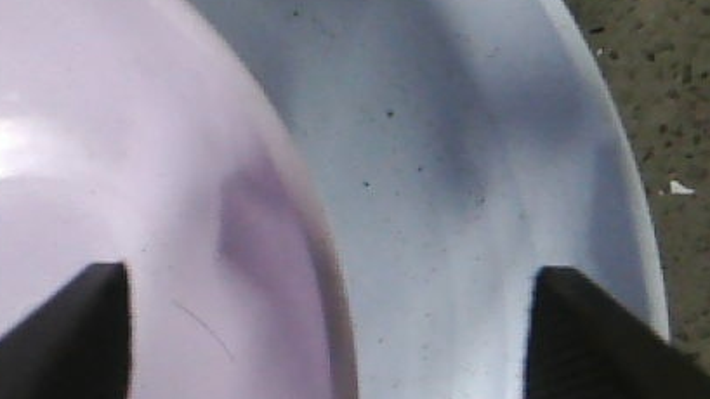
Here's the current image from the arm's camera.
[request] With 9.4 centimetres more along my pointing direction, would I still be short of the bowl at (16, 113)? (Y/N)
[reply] N
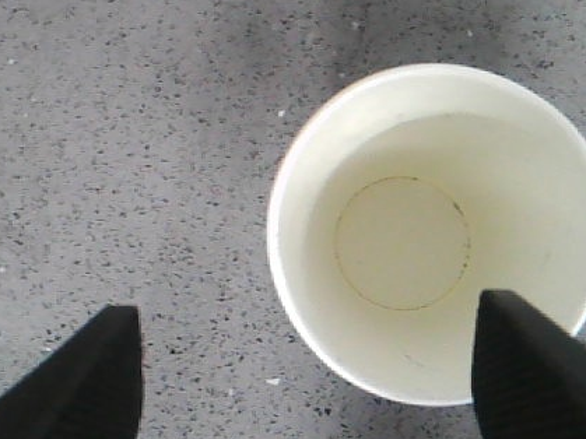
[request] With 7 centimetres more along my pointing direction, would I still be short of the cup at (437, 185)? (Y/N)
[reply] Y
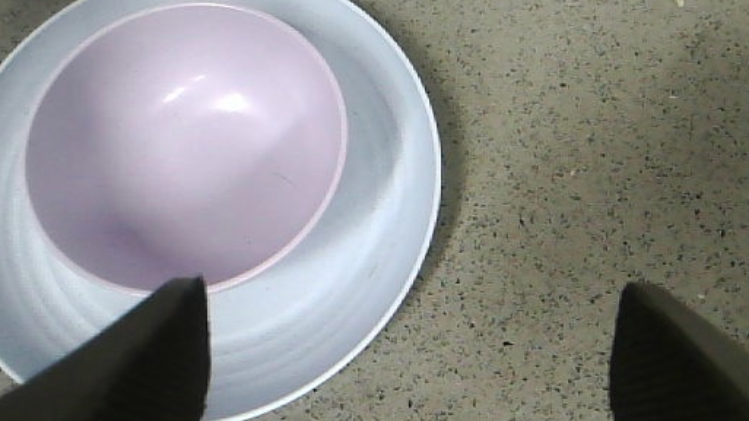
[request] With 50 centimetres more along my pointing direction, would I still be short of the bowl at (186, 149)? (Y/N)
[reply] N
